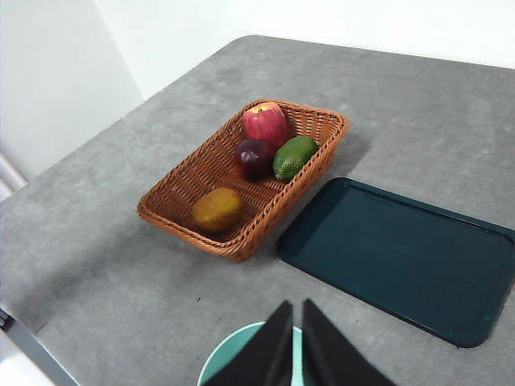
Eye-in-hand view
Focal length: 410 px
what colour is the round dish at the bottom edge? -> light mint green
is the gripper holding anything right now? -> no, nothing
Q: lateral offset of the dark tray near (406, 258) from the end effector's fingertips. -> For the dark tray near (406, 258): 13.2 cm to the right.
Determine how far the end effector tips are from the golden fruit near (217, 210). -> Around 42.8 cm to the golden fruit near (217, 210).
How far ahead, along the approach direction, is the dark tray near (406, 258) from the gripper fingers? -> The dark tray near (406, 258) is 33.0 cm ahead.
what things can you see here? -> a wicker basket with four fruit or veg pieces in it, a flat rectangular tray and part of a round dish on a table.
